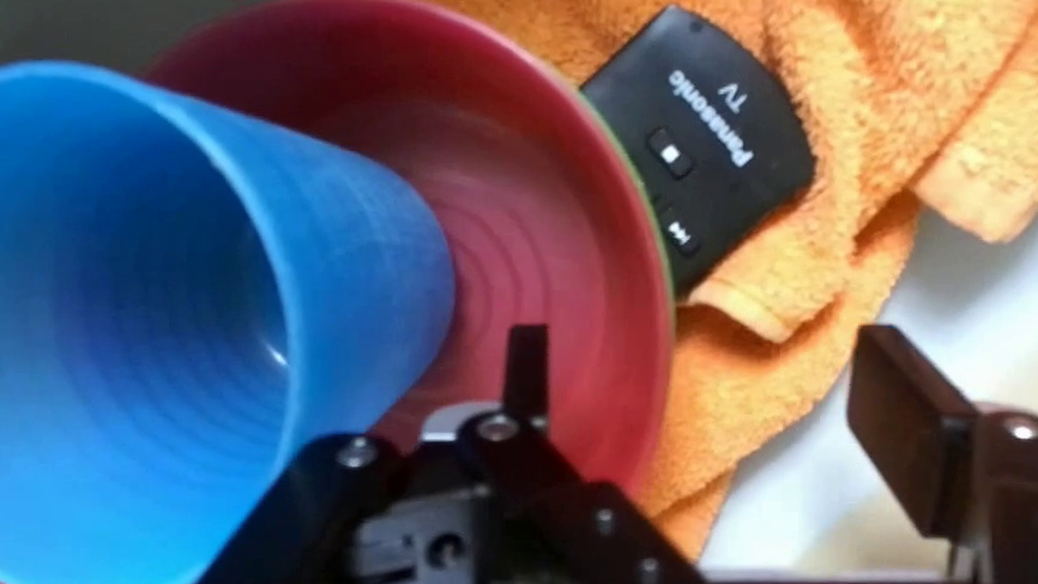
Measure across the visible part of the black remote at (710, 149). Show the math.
Actual size: about 5.2 cm
Endpoints: (651, 20), (750, 234)
Size in pixels = sqrt((750 - 651)^2 + (234 - 20)^2) = 236 px
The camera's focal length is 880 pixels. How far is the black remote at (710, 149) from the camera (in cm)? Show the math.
Distance = focal length * actual size / size in pixels = 880 * 5.2 / 236 = 19.4 cm
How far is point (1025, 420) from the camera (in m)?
0.127
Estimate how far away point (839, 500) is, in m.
0.247
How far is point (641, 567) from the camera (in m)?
0.088
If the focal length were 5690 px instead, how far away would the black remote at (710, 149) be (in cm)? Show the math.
Distance = focal length * actual size / size in pixels = 5690 * 5.2 / 236 = 125.4 cm
